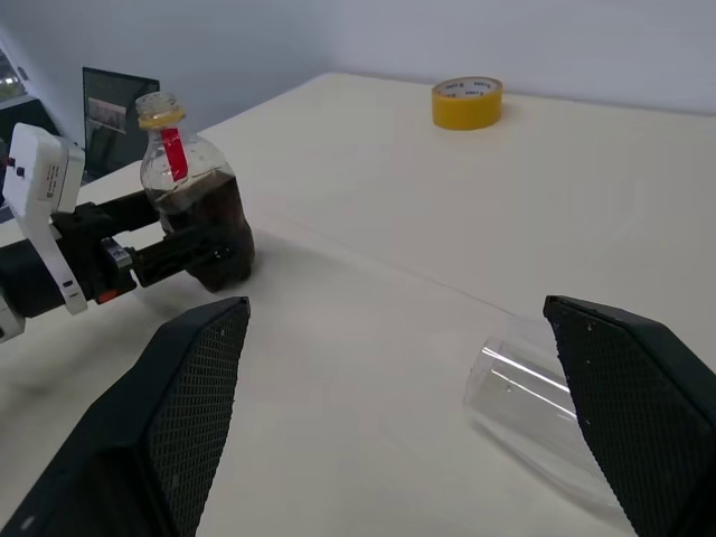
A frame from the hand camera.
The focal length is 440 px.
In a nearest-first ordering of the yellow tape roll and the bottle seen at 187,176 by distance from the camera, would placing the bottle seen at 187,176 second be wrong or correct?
wrong
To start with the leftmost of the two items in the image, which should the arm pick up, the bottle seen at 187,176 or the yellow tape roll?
the bottle
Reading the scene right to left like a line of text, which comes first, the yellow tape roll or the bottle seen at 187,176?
the yellow tape roll
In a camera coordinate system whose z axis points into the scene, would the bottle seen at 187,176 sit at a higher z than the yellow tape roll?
no
